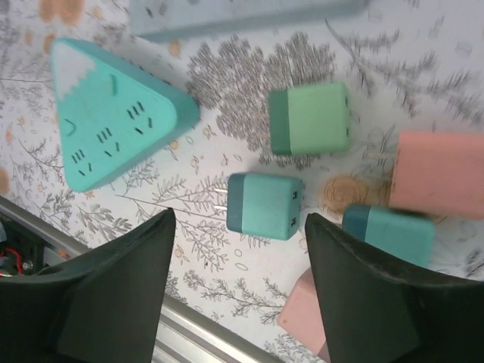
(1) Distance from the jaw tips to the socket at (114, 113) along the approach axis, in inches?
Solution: about 4 in
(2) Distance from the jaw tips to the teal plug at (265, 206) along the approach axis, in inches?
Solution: about 1 in
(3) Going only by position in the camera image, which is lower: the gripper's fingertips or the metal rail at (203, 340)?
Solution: the metal rail at (203, 340)
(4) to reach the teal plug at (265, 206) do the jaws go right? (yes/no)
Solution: yes
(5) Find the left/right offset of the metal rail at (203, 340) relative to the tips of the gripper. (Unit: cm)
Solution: 3 cm left
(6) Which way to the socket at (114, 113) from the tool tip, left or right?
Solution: left
